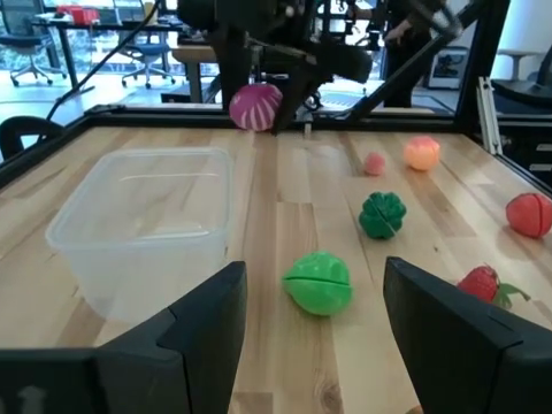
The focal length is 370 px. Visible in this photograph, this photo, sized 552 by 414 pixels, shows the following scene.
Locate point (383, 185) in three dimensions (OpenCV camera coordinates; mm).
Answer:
(149, -29, 516)

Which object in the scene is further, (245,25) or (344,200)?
(344,200)

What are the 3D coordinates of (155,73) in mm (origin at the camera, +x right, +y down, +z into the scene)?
(-1247, -1392, 3882)

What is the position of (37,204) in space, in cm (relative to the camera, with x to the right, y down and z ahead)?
(-29.3, -0.4, 45.6)

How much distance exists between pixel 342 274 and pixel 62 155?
1.685 ft

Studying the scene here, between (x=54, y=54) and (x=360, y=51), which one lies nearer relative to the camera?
(x=360, y=51)

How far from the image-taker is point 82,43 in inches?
149.64

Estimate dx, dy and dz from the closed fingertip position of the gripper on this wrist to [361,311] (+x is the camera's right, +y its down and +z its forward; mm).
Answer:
(60, 66, 199)

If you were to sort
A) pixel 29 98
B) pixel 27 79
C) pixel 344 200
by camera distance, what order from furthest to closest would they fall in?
pixel 27 79, pixel 29 98, pixel 344 200

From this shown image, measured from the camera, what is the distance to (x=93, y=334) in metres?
0.282

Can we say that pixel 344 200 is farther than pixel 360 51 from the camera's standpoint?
Yes

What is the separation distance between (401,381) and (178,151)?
28.3 cm

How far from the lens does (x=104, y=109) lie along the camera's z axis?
75.2 centimetres

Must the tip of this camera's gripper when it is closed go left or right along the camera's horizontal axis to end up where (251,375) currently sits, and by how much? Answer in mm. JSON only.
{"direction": "left", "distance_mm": 28}

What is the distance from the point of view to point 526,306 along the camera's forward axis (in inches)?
12.42

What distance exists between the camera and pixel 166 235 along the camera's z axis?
40.1cm

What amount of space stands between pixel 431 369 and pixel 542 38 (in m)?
3.189

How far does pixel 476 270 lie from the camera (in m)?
0.315

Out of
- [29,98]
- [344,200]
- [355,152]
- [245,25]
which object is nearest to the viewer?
[245,25]

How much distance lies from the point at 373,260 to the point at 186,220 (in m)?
0.211

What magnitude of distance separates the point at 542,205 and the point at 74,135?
2.348 feet

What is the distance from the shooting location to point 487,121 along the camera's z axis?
26.09 inches

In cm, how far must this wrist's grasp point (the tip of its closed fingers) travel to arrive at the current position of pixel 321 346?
18.8

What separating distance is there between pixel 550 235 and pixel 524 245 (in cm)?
4.5

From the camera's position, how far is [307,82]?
1.124 ft

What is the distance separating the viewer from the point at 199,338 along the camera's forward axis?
0.064 m

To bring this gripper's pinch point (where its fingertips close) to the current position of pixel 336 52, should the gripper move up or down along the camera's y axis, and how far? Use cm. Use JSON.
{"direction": "up", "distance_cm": 15.2}
